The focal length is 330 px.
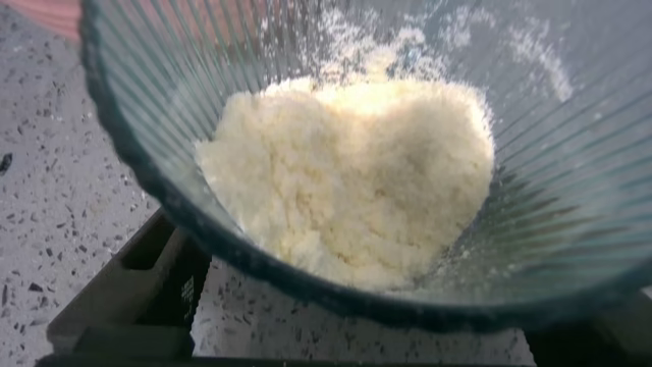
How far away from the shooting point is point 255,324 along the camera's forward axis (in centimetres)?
12.6

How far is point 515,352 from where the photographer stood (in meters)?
0.13

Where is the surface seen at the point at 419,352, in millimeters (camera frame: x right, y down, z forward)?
(37, 63, 126)

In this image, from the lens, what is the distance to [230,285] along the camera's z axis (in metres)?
0.13

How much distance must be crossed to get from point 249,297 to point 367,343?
0.05 meters

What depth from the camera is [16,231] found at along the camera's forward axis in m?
0.13

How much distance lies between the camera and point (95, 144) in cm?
14.8

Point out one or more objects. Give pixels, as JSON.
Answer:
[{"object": "cup", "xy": [551, 234]}]

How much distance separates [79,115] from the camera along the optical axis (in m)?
0.15

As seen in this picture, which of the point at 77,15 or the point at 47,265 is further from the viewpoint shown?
the point at 47,265

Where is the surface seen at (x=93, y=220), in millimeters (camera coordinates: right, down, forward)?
(-95, 14, 136)

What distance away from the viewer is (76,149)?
0.15 metres

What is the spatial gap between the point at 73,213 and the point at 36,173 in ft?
0.09

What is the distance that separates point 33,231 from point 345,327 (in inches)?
5.18

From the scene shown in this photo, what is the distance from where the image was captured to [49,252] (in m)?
0.13

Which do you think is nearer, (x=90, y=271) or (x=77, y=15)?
(x=77, y=15)

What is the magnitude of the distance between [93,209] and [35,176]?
1.22 inches

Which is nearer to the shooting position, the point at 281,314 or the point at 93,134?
the point at 281,314
